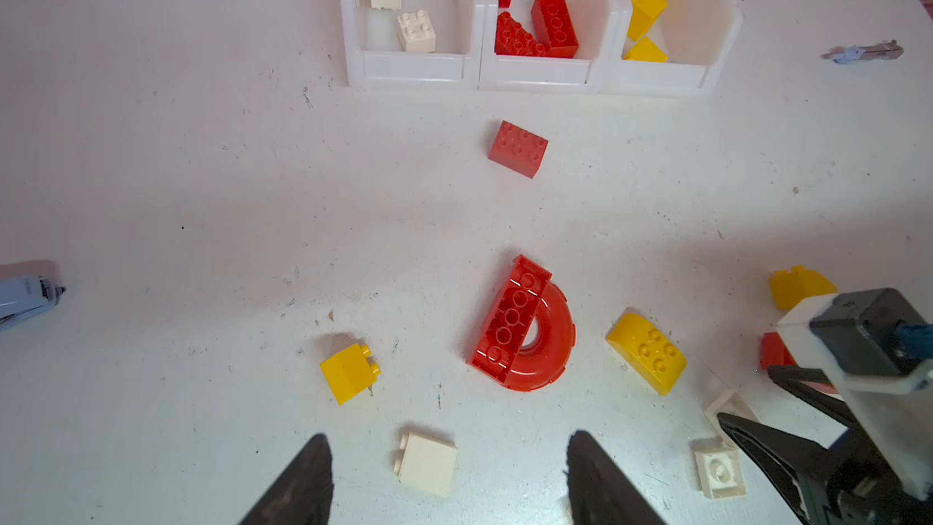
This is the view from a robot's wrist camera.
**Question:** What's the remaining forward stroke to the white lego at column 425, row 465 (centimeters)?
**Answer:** Looks like 11.5 centimeters.

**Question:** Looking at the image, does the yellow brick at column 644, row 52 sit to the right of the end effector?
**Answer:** yes

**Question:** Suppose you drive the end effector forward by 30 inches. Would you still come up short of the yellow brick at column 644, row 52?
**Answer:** no

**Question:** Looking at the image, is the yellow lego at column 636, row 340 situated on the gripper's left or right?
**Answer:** right

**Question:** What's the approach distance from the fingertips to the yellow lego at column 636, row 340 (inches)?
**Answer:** Looks like 7.3 inches.

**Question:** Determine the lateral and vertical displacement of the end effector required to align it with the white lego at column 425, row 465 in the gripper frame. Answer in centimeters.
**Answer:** You'd move 1.3 centimeters left and 17.0 centimeters down.

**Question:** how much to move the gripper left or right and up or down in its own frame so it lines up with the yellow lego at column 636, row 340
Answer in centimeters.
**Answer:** It's 16.2 centimeters right and 11.9 centimeters down.

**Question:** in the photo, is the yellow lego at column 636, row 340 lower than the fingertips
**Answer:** No.

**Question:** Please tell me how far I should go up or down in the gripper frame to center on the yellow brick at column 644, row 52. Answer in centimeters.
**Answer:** It's 8.2 centimeters up.

